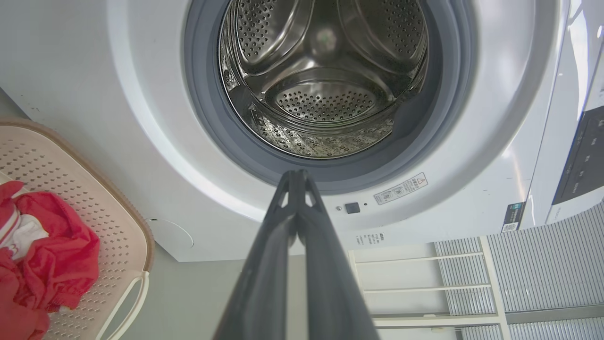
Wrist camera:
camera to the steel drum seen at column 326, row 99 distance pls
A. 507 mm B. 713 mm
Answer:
B
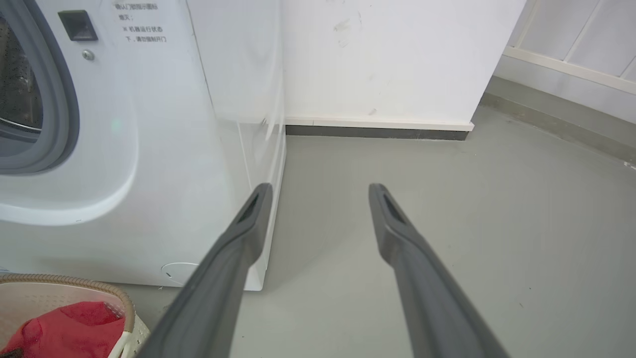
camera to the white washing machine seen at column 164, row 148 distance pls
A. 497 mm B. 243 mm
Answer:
B
